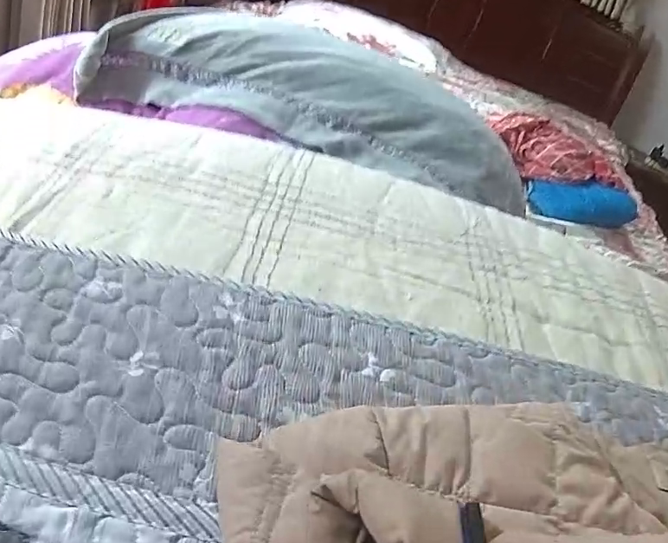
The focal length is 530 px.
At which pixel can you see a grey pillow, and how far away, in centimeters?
[298,91], 69.9 centimeters

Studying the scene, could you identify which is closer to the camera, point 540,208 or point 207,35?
point 207,35

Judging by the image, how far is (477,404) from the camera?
288 millimetres

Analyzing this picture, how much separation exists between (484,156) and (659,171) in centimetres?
206.4

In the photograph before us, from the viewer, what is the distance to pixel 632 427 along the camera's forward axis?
0.983 ft

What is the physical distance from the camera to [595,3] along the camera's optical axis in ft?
6.623

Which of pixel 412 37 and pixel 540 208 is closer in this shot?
pixel 540 208

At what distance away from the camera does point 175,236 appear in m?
0.346

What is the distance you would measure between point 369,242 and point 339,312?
8.9 centimetres

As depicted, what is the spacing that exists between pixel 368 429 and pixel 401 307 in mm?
128

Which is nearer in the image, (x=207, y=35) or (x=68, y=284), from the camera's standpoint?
(x=68, y=284)

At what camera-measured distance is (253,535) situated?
0.164 m

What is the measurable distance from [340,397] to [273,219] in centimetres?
16.5

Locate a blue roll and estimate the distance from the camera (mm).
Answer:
[581,203], 1311 mm

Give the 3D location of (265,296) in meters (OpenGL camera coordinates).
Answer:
(-0.041, -0.014, -0.316)

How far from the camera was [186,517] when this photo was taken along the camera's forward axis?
200mm

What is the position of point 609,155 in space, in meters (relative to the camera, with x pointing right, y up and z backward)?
(1.106, 0.537, -1.974)

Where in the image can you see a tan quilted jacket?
[645, 506]

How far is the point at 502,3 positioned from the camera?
2111 millimetres

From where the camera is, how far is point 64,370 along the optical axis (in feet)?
0.797

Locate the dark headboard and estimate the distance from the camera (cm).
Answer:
[455, 9], 216.4 cm
